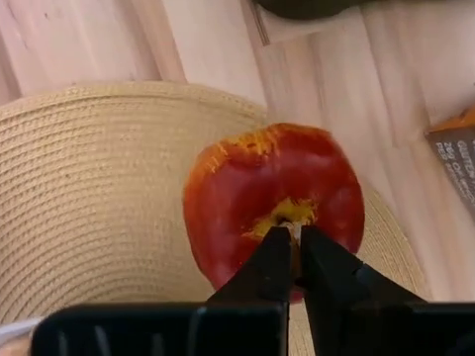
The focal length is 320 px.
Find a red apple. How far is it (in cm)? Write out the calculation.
Pixel: (273, 176)
Edges: (185, 222), (356, 177)
Apparent size = √((356 − 185)² + (222 − 177)²) = 177 px
Real size ≈ 6.4 cm
Depth = focal length × real size ÷ apparent size = 320 × 6.4 ÷ 177 = 11.6 cm
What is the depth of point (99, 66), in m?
0.187
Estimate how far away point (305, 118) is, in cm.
19.9
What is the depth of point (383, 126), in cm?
20.3
